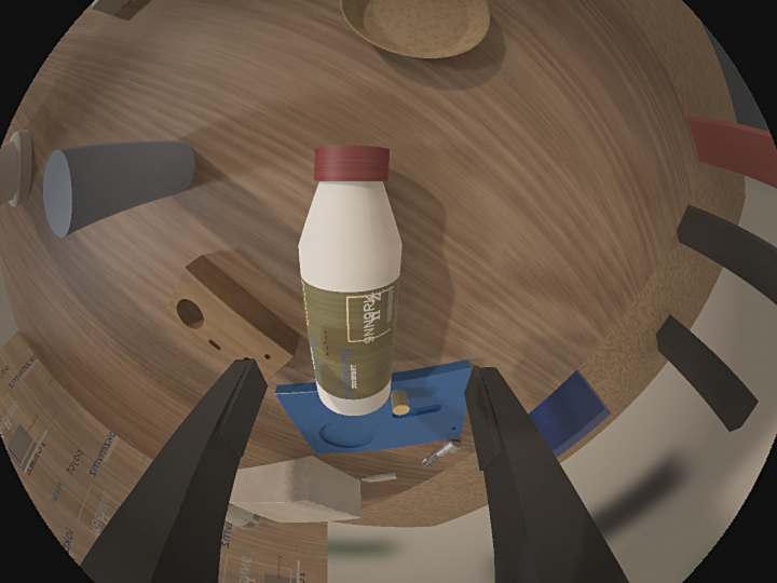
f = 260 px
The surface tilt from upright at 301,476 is 0 degrees.
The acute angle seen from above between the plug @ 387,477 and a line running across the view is 9 degrees.
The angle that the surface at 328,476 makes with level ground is 90 degrees.
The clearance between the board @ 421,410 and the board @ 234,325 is 2cm.
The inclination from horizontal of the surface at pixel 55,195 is 0 degrees.
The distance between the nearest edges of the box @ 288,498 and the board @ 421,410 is 2cm.
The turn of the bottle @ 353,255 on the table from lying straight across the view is 87 degrees.
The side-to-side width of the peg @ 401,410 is 1cm.
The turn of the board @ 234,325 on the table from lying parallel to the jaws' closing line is 47 degrees.
